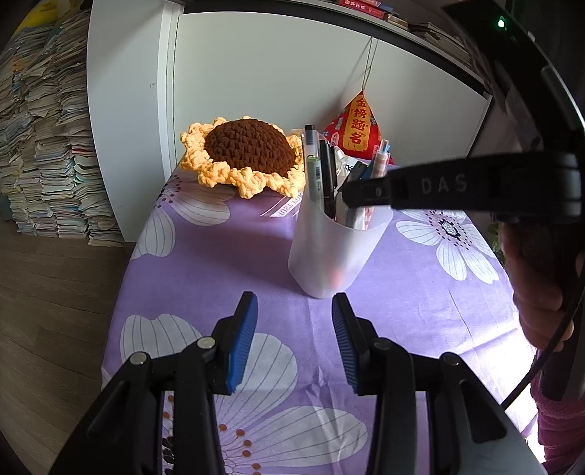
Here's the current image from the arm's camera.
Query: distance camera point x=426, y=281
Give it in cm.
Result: Around 26.2 cm.
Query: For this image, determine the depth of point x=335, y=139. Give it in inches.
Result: Close to 20.8 in.
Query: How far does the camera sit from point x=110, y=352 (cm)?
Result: About 13.7 cm from the camera.
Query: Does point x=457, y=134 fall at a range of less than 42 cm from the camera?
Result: Nope.
